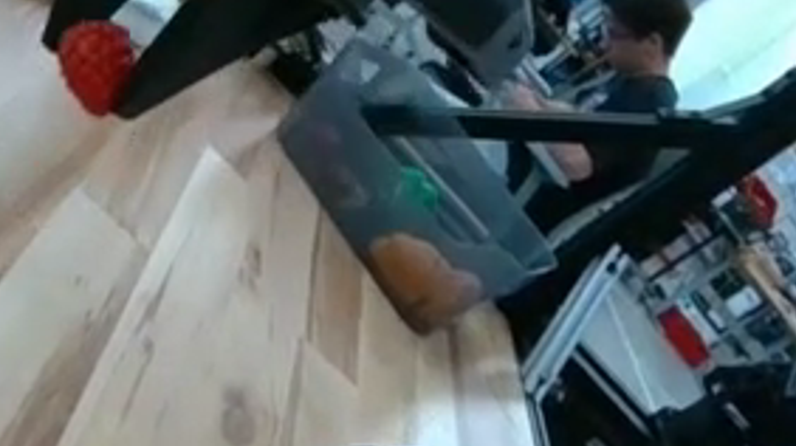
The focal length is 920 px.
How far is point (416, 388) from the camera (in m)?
0.557
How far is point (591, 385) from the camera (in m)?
0.839
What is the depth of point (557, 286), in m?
0.785
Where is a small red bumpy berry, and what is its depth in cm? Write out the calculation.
Pixel: (94, 43)
Opposite edges: (60, 46), (125, 81)
Span in pixels = √((125 - 60)² + (81 - 46)²) = 74 px
Actual span ≈ 2.0 cm
Distance = focal length × actual span / span in pixels = 920 × 2.0 / 74 = 24.9 cm
